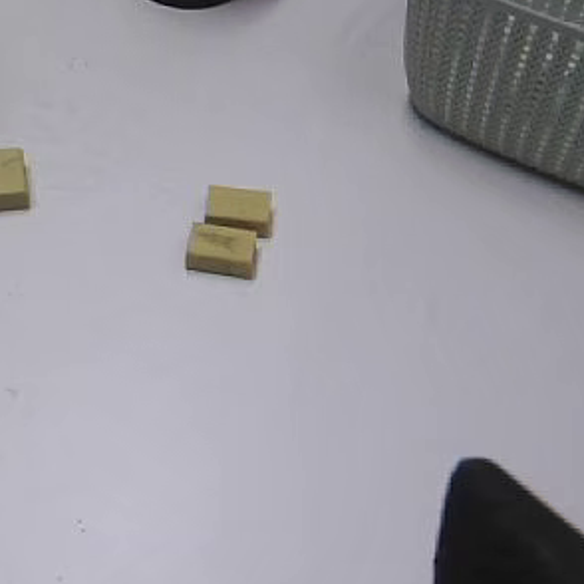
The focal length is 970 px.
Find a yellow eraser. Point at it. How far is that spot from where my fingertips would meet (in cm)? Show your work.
Where the fingertips would meet: at (209, 543), depth ≈ 12.1 cm
Yellow eraser: at (225, 251), depth ≈ 44.3 cm
Forward = object depth - fingertip depth = 44.3 - 12.1 = 32.2 cm
Right of the fingertips ≈ 0.4 cm
Down from the fingertips ≈ -6.5 cm
Straight-line distance = sqrt(forward^2 + right^2 + down^2) = sqrt(32.2^2 + 0.4^2 + (-6.5)^2) = 32.9 cm
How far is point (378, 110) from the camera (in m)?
0.53
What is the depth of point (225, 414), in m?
0.40
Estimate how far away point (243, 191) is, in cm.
46.8
